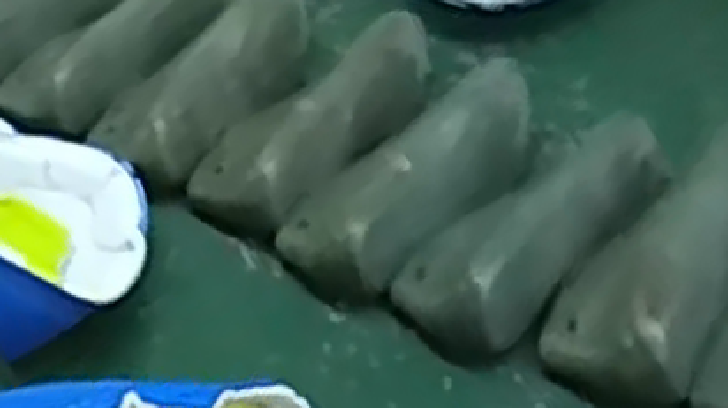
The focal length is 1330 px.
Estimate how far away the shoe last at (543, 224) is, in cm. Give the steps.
Endpoints: (421, 336), (657, 143)
Actual span ≈ 18.8 cm
Apparent span = √((657 - 421)² + (336 - 143)²) = 305 px
Distance = focal length · actual span / apparent span = 1330 · 18.8 / 305 = 82.0 cm
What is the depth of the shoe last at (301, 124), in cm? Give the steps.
Endpoints: (200, 217), (424, 28)
Actual span ≈ 20.2 cm
Apparent span = √((424 - 200)² + (217 - 28)²) = 293 px
Distance = focal length · actual span / apparent span = 1330 · 20.2 / 293 = 91.7 cm
